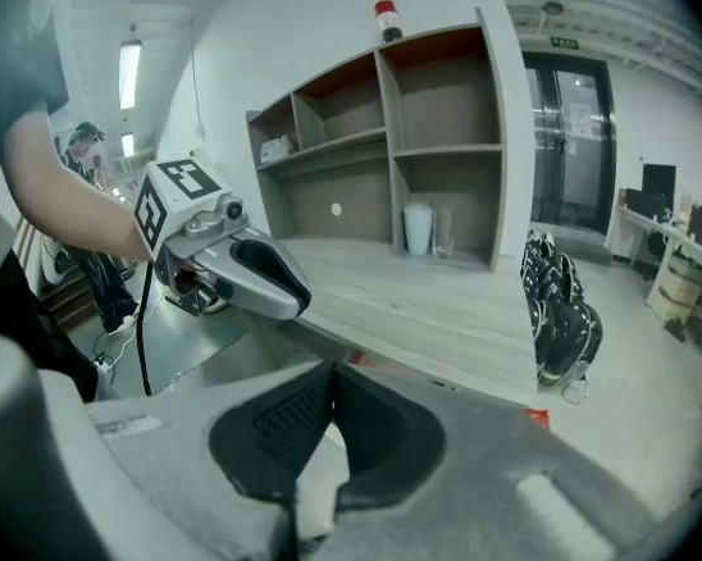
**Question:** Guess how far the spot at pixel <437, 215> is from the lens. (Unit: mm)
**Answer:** Estimated at 478 millimeters.

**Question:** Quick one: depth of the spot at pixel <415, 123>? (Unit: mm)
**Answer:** Around 439 millimeters.

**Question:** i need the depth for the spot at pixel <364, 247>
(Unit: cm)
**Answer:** Approximately 64.4 centimeters.

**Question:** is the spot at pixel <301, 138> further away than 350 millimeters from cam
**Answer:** yes

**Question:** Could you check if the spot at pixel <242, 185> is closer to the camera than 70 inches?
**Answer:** yes

